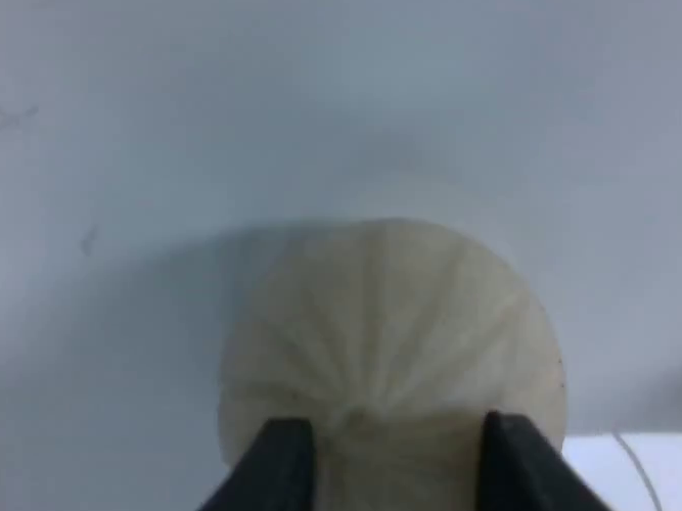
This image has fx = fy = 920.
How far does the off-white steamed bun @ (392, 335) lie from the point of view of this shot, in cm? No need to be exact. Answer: 11 centimetres
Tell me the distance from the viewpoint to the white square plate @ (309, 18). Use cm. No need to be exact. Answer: 14 centimetres
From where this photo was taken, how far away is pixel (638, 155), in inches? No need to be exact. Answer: 6 inches
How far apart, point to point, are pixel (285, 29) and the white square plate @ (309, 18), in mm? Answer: 4 millimetres
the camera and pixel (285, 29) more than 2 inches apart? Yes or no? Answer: Yes
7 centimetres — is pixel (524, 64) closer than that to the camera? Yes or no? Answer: No
